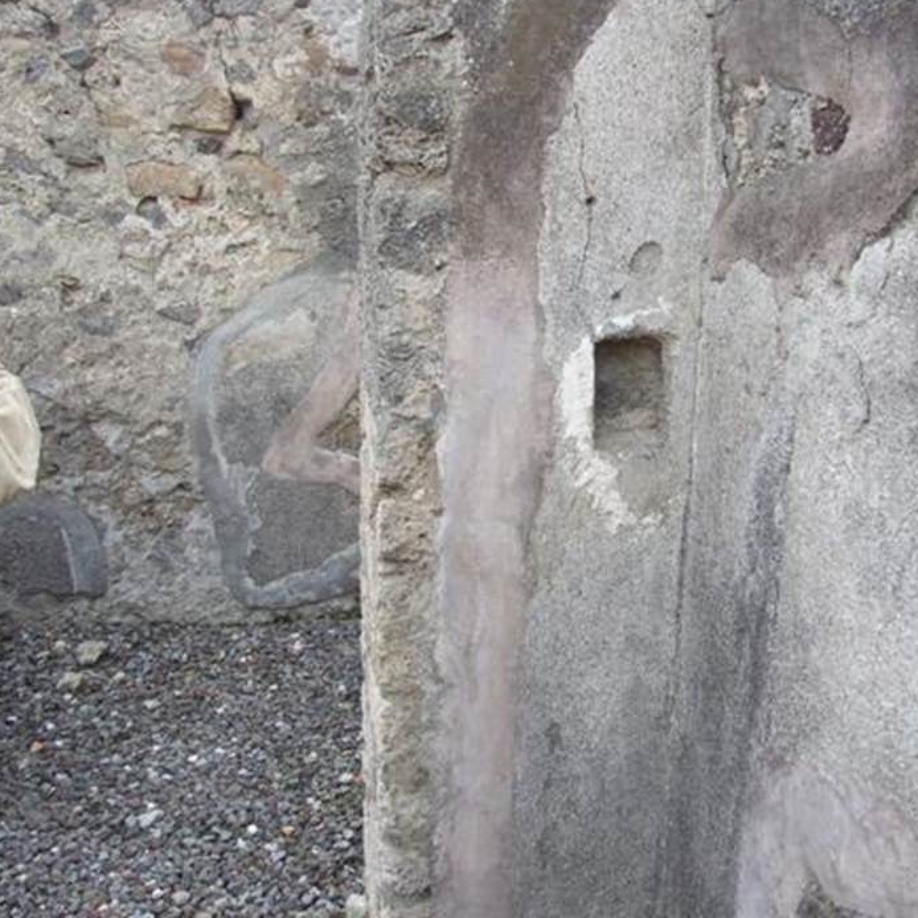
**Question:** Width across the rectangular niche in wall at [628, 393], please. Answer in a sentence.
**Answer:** The breadth of the rectangular niche in wall at [628, 393] is about 11 centimeters.

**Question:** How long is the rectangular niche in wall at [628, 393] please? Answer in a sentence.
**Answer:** The actual length of the rectangular niche in wall at [628, 393] is close to 18 centimeters.

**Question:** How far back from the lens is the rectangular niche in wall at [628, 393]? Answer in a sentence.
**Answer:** The rectangular niche in wall at [628, 393] is at a depth of 274 centimeters.

